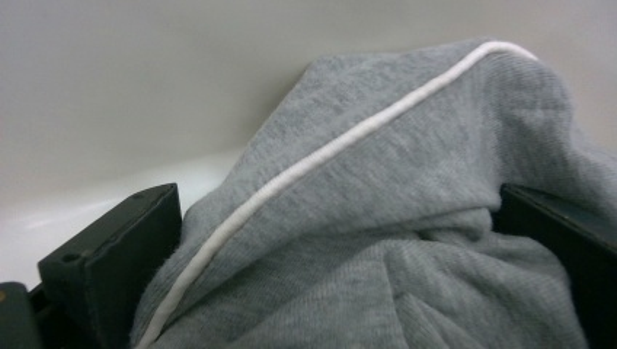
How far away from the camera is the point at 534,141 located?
0.083m

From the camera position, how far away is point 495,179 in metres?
0.086

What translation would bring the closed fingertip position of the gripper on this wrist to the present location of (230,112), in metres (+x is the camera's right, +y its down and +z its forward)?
(-0.042, -0.033, 0.024)

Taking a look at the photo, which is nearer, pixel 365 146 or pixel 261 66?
pixel 365 146

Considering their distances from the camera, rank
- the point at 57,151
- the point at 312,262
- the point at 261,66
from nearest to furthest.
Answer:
the point at 312,262 < the point at 57,151 < the point at 261,66

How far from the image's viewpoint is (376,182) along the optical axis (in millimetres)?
77

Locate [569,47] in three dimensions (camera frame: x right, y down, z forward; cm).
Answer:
(14.7, -7.1, 17.6)

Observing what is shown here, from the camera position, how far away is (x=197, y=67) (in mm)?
142

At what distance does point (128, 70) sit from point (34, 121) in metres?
0.041

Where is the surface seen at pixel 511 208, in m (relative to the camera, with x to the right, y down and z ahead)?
(0.052, 0.009, 0.080)

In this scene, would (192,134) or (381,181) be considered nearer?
(381,181)

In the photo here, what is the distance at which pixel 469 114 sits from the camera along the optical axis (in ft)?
0.279

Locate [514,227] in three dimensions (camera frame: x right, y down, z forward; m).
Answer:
(0.052, 0.013, 0.079)

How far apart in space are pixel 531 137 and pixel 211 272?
8.8 centimetres

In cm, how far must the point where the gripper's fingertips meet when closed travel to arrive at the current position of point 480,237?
4.9

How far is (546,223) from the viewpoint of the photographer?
0.232ft

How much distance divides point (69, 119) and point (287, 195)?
10.9 cm

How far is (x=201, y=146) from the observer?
0.129 metres

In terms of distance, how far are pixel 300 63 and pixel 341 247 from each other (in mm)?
101

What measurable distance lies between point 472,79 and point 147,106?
0.121m

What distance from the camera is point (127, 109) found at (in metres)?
0.131

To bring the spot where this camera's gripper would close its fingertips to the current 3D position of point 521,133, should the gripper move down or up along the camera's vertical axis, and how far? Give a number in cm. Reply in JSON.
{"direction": "up", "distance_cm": 1.8}

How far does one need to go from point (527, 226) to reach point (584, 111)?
0.430 feet

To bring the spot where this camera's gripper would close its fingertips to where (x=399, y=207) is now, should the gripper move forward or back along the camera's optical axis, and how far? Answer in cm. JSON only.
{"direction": "back", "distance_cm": 3.5}

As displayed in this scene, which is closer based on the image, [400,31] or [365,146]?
[365,146]

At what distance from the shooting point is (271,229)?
0.073 m

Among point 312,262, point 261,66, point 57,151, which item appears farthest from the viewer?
point 261,66
